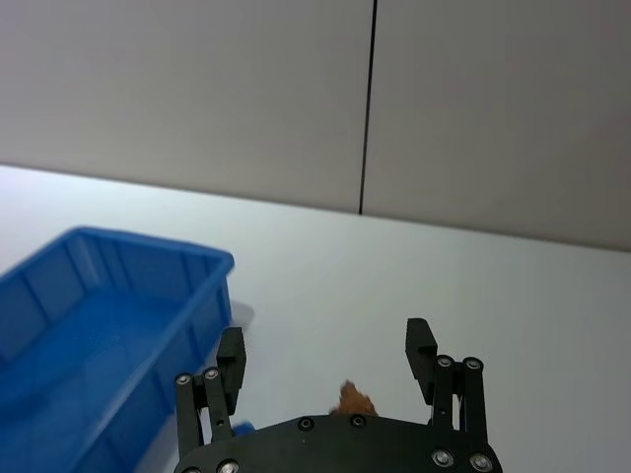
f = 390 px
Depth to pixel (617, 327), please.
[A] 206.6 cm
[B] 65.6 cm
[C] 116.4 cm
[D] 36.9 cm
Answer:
[D]
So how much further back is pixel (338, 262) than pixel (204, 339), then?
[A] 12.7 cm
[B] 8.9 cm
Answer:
[A]
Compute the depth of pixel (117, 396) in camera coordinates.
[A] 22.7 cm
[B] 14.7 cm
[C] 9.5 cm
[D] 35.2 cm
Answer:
[A]
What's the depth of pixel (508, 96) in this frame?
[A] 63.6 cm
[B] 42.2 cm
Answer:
[B]
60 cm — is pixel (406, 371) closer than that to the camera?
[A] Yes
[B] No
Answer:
[A]
